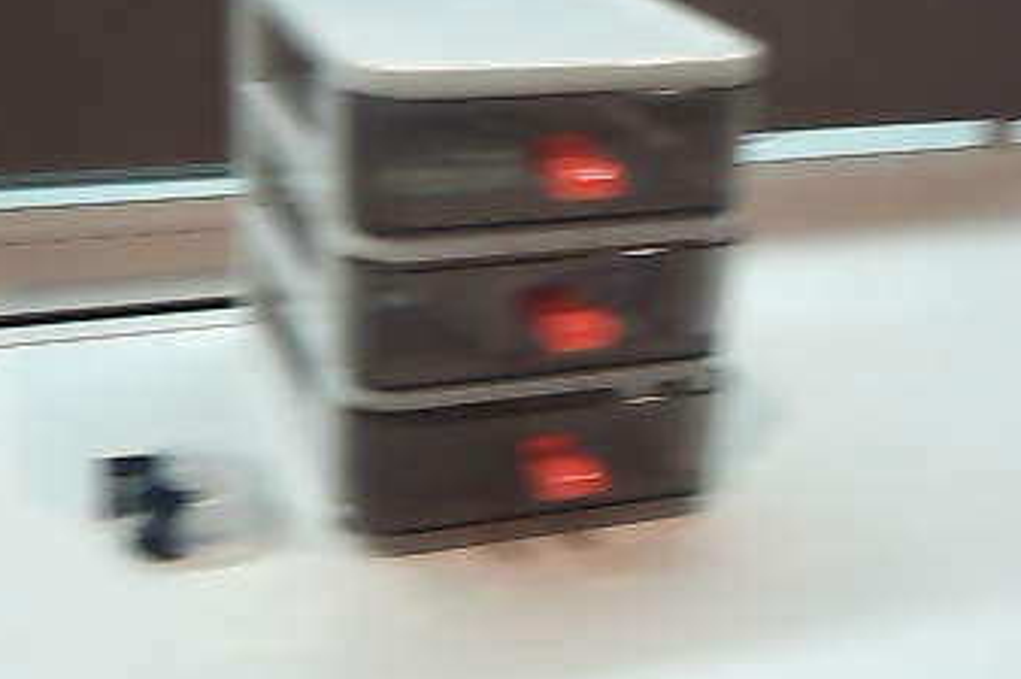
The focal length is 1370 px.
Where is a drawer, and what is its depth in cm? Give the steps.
Location: (649, 153)
Edges: (346, 164), (731, 158)
Size in pixels = sqrt((731 - 346)^2 + (164 - 158)^2) = 385 px
True size: about 11.9 cm
Depth = focal length * true size / size in pixels = 1370 * 11.9 / 385 = 42.3 cm
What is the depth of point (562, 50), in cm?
40.4
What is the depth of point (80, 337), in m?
0.559
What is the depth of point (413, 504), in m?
0.428
